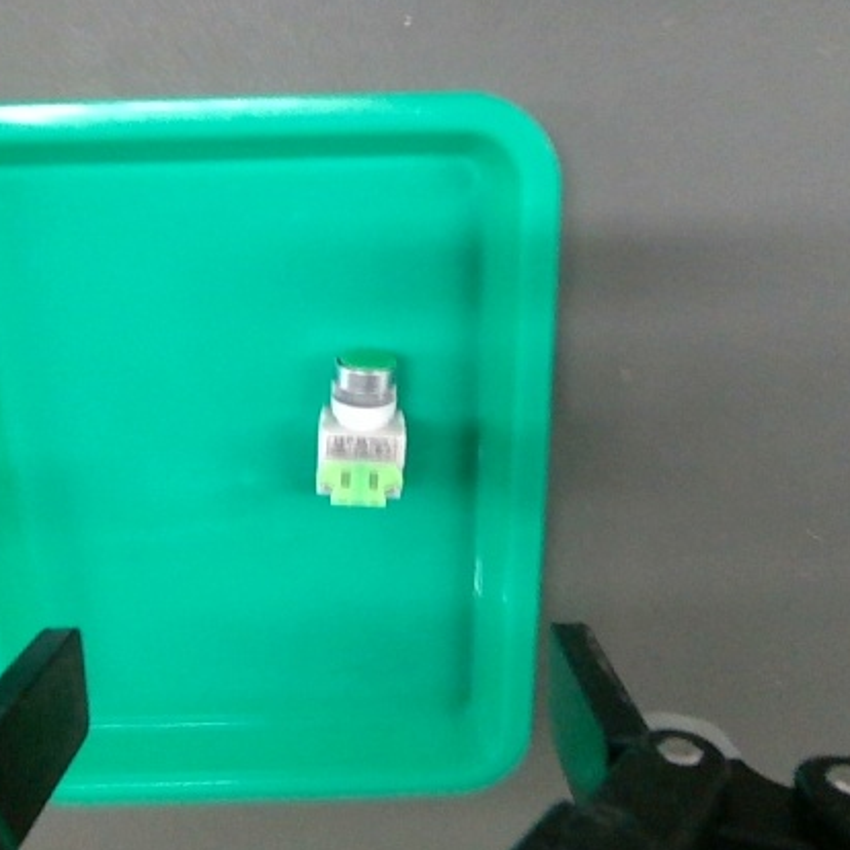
gripper to the green tray at (128, 286): go left or go right?
Answer: From what I can see, left.
What distance is the green tray at (128, 286) from the camera at? Measure in mm.
Answer: Maybe 339mm.
